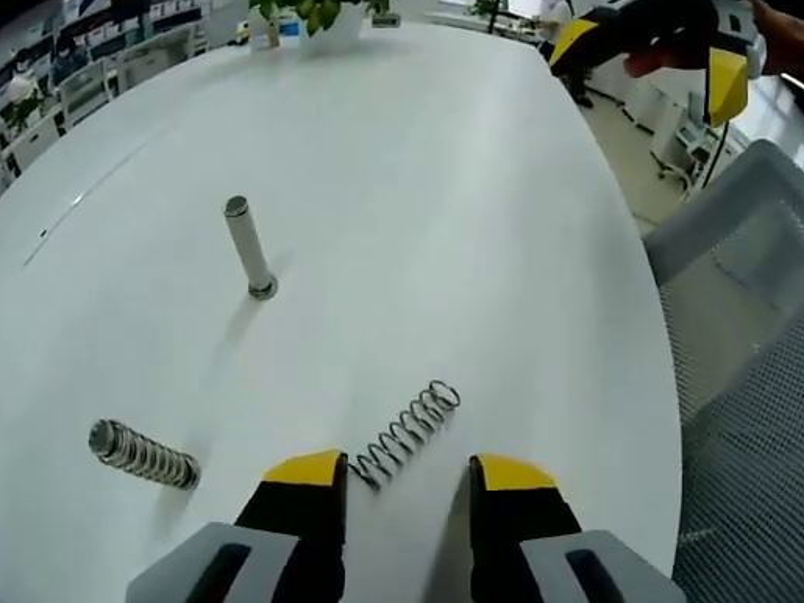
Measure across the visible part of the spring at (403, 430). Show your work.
Actual span ≈ 1.6 cm
Edges: (393, 420), (421, 448)
Span in the image = √((421 - 393)² + (448 - 420)²) = 40 px
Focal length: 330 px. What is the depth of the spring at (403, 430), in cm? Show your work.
Distance = focal length × actual span / span in the image = 330 × 1.6 / 40 = 13.2 cm
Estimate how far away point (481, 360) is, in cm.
15.4
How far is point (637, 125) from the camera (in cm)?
330.0
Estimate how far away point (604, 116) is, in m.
3.19
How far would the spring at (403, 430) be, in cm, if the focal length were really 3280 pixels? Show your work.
Distance = focal length × actual span / span in the image = 3280 × 1.6 / 40 = 131.2 cm
